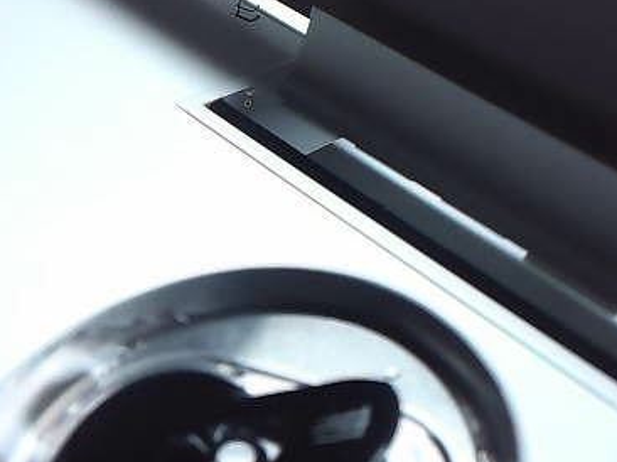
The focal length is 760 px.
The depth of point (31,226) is 40 cm.
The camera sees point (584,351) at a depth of 39 cm.
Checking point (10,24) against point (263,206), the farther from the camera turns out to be point (10,24).
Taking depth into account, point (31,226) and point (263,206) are 12 cm apart.
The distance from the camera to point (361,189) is 47 cm.
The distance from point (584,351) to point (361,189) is 16 cm.
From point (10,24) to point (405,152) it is 30 cm.
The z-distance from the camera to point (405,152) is 51 cm.
